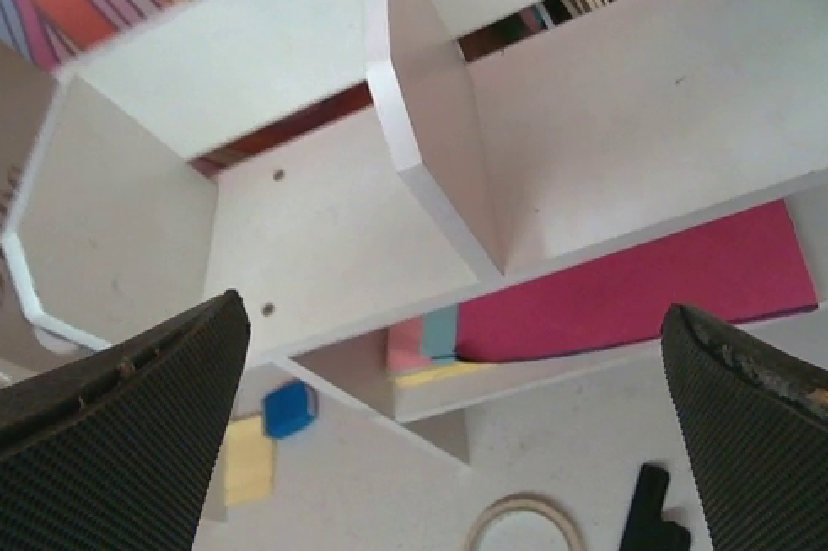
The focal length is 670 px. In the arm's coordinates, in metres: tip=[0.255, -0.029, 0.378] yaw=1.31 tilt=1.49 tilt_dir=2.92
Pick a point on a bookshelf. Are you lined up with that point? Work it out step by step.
Bookshelf: pixel (801, 69)
Where the gripper would land if lowered vertically: (599, 465)
Offset right in the image ≈ 0.110 m
Offset up in the image ≈ 0.157 m
Image right, in the arm's axes = (cos(yaw), sin(yaw)) = (cos(1.31), sin(1.31)) = (0.258, 0.966)
Image up, in the arm's axes = (-sin(yaw), cos(yaw)) = (-0.966, 0.258)
Move = offset right * image right + offset up * image up = 0.110 * (0.258, 0.966) + 0.157 * (-0.966, 0.258) = (-0.123, 0.147) m
New position = tip + move = (0.255, -0.029) + (-0.123, 0.147) = (0.132, 0.118) m
Length of the move = sqrt((-0.123)^2 + 0.147^2) = 0.192 m
Lined up (within 0.02 m)? 0.192 >= 0.02, so no
